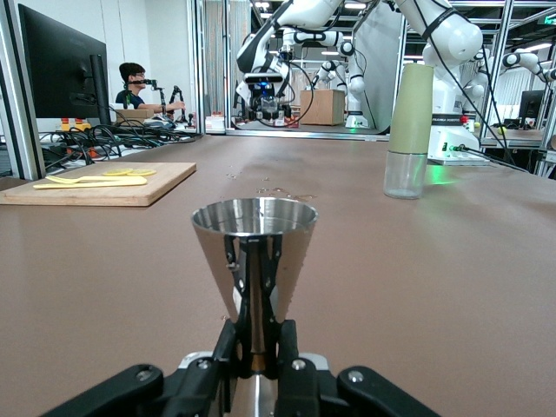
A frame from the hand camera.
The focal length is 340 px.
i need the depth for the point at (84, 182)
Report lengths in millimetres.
That's 592 mm.
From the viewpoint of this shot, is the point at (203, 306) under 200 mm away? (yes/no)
no
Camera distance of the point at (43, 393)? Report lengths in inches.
I'd estimate 7.2 in.
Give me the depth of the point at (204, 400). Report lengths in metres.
I'd estimate 0.092 m.
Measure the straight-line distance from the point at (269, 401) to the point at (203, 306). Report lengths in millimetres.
Around 146 mm, point to point.
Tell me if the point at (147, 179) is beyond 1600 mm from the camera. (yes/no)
no
